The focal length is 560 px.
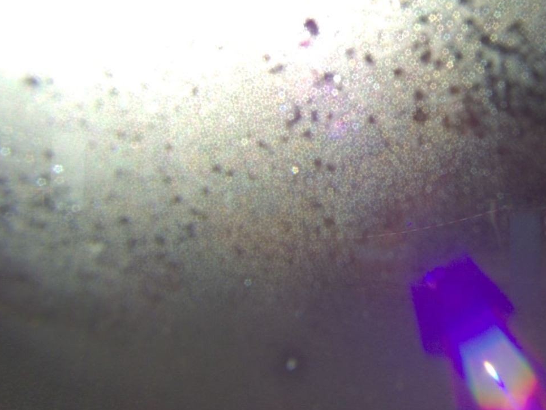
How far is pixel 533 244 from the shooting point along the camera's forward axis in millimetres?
5411

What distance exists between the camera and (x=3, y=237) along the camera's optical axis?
13.5m

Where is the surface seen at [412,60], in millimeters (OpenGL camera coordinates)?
(4193, 4201, -16193)

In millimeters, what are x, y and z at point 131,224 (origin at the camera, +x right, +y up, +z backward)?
(-2357, -301, -10176)

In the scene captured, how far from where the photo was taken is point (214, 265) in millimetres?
8914

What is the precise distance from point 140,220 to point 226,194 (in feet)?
6.09

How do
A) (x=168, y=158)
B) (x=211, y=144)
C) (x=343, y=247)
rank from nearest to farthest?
(x=343, y=247)
(x=168, y=158)
(x=211, y=144)

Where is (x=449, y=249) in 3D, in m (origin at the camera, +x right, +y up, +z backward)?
(3.25, -0.81, -9.96)

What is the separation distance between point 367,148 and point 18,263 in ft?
19.0

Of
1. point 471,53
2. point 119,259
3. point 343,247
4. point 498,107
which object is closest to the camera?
point 343,247

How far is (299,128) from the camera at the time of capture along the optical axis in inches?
605

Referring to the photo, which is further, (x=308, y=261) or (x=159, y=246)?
(x=159, y=246)

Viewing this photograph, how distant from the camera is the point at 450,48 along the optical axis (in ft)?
48.3

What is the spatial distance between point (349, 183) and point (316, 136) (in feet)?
25.8

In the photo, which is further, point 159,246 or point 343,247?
point 159,246

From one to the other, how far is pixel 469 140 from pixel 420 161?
2.71m

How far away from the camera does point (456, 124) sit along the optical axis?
21.3 m

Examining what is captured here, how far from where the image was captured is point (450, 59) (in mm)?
15630

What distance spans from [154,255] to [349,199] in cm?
360

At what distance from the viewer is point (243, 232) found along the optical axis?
949 centimetres

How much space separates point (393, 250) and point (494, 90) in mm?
13247

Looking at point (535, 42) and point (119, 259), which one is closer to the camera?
point (119, 259)

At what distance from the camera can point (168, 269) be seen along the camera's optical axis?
8.80m
